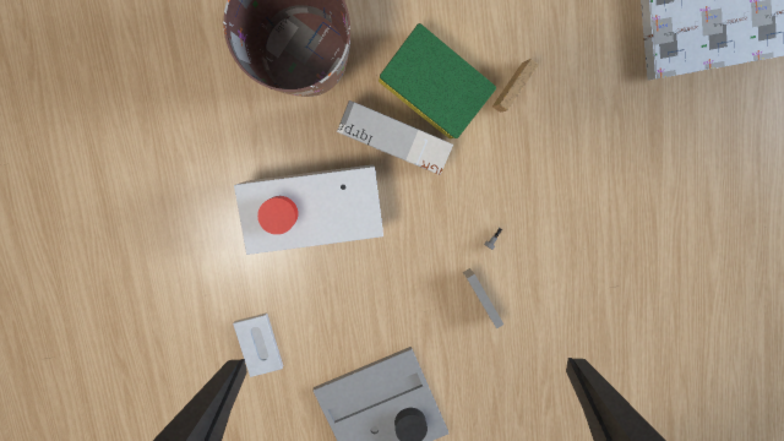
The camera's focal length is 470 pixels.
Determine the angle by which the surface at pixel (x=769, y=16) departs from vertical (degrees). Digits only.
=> 90
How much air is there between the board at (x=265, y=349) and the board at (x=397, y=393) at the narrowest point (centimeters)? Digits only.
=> 4.2
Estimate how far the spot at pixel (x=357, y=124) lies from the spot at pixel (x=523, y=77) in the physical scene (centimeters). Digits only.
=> 17.0
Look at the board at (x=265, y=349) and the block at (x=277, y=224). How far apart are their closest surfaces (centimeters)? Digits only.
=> 7.7
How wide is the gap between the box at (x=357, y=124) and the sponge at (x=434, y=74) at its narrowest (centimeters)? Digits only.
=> 0.7
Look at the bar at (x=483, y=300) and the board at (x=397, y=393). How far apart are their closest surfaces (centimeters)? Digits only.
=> 9.1
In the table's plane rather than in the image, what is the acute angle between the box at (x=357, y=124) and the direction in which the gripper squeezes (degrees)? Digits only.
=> 23
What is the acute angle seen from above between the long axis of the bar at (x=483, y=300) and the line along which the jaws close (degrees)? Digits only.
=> 60
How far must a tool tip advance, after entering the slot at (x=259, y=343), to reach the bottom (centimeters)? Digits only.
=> 0.4
